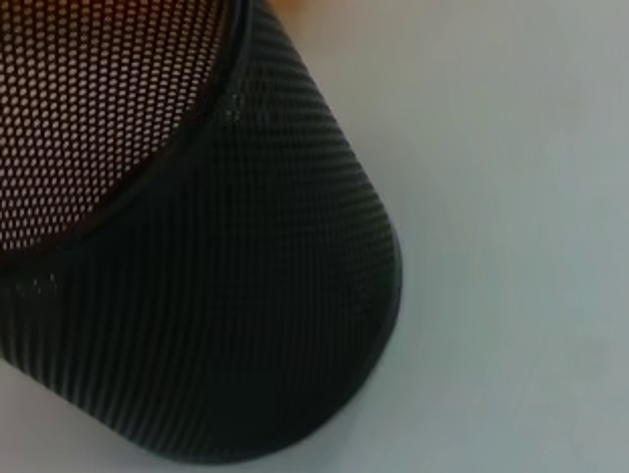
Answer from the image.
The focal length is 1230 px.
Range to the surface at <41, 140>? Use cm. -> 26.0 centimeters
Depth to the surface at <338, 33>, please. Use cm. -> 30.4 centimeters
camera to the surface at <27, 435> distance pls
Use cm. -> 28.1 centimeters
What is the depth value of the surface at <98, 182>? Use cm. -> 28.4 centimeters
